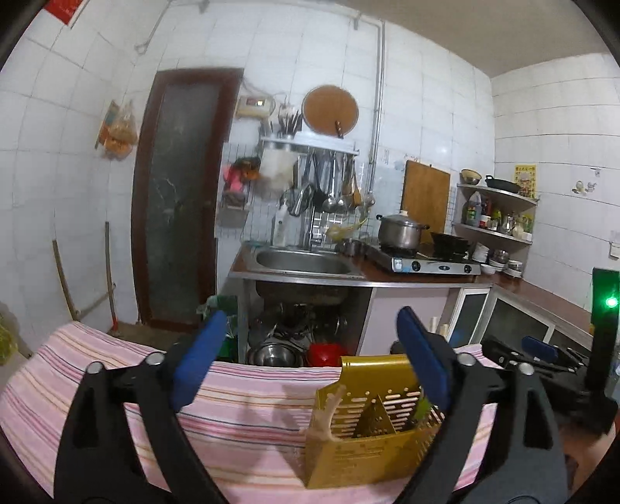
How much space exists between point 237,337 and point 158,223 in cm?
91.0

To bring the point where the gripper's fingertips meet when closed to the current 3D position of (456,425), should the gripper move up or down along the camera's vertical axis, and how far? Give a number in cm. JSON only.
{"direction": "down", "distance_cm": 1.9}

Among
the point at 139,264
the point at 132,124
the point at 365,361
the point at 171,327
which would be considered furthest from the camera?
the point at 171,327

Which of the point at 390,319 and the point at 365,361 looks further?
the point at 390,319

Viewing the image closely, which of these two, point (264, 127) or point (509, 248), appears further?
point (509, 248)

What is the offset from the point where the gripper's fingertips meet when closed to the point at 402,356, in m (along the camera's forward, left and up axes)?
(0.108, -0.105, -0.089)

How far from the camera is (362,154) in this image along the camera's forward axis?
1.46 meters

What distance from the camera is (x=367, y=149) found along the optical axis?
57.32 inches

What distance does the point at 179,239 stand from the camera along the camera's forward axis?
140.0cm

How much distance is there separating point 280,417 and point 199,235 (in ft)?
4.41

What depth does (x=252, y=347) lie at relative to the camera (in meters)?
1.20

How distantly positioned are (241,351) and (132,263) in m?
1.02

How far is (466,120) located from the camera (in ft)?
5.06

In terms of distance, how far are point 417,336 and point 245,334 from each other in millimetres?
1186

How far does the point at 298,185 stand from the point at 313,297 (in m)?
0.66

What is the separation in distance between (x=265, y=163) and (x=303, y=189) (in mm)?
257

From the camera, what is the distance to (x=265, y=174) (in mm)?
1225

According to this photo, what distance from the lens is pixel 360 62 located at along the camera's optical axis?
130.5cm

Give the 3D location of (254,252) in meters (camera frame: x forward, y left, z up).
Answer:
(1.208, 0.286, -0.030)

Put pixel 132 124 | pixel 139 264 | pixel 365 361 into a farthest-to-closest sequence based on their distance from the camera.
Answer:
pixel 139 264
pixel 132 124
pixel 365 361

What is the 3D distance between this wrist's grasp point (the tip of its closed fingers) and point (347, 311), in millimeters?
1165

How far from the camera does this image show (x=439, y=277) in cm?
117.5

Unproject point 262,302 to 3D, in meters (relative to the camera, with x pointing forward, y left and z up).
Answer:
(1.301, 0.267, -0.308)

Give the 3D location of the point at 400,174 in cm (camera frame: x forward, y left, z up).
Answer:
(153.1, -62.4, 50.6)

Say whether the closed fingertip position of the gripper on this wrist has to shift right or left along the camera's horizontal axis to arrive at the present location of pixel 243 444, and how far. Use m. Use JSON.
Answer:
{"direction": "left", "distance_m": 0.089}

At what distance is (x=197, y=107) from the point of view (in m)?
1.22

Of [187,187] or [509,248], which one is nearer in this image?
[187,187]
